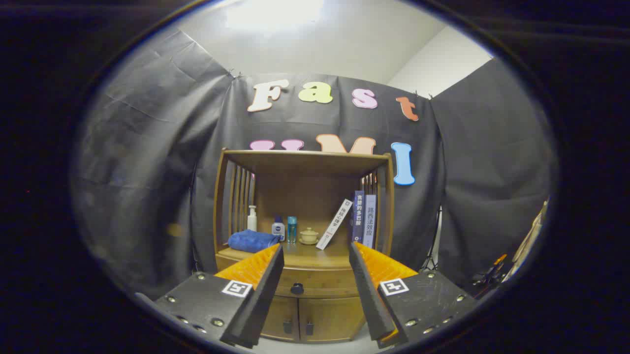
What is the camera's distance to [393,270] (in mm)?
87

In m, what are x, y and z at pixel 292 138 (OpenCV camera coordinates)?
(-0.158, -0.302, 0.899)

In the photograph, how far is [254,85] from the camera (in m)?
0.99

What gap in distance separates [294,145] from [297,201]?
14.57 inches

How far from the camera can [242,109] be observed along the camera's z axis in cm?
92.8

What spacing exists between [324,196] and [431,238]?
879 millimetres

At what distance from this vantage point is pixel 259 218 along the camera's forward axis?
0.76 meters

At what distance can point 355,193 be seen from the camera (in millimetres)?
569

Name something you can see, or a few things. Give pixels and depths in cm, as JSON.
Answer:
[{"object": "leaning book", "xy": [335, 223], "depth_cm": 59.3}, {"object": "white pump bottle", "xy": [251, 219], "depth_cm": 66.0}, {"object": "folded blue towel", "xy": [251, 240], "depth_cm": 48.4}, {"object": "wooden cabinet", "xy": [231, 197], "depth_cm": 54.1}, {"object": "lidded cup", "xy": [309, 235], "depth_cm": 64.3}, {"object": "dark round knob", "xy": [297, 289], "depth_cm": 35.7}]

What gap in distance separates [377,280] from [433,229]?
115.7 cm

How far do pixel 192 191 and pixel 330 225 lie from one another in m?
0.78

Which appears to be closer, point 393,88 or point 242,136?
point 242,136

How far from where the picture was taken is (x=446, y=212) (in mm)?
854

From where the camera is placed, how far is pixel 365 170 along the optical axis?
65.0cm

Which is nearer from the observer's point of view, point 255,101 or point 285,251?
point 285,251

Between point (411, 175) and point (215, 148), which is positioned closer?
point (215, 148)

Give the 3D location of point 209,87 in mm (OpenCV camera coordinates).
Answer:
(-795, -800, 754)

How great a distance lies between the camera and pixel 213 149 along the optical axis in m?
0.79
